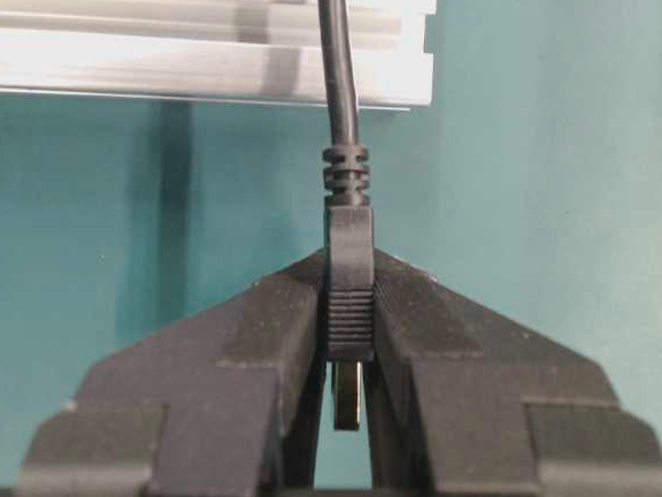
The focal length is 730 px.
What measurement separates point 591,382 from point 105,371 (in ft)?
0.175

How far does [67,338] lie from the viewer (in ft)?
0.580

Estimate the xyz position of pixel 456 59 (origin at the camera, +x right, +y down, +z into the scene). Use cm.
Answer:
(3.1, -4.7, 18.1)

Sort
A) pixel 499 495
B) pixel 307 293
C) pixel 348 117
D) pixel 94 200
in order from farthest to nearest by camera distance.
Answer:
1. pixel 94 200
2. pixel 348 117
3. pixel 307 293
4. pixel 499 495

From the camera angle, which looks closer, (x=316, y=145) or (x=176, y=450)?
(x=176, y=450)

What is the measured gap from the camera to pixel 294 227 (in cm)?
18.0

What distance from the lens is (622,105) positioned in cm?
18.9

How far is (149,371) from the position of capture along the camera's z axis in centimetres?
8.2

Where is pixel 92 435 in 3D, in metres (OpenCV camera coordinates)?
(-0.023, 0.018, 0.070)

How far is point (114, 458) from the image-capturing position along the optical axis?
0.067 metres

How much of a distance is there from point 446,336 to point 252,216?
0.094 meters

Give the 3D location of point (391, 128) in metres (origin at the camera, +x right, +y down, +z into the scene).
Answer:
(0.015, -0.030, 0.181)

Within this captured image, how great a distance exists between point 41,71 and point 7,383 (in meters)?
0.078

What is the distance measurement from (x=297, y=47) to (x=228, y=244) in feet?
0.175

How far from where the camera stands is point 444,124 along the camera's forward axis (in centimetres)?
18.3

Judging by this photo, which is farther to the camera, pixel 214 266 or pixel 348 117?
pixel 214 266

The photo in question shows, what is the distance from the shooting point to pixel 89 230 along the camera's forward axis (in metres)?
0.174

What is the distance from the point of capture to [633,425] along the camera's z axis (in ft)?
0.238

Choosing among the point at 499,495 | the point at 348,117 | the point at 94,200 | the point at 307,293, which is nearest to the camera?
the point at 499,495

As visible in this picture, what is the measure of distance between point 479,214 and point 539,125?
27 millimetres

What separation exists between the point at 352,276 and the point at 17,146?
0.303 ft

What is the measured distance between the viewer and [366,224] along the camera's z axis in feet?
0.426

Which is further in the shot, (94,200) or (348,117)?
(94,200)
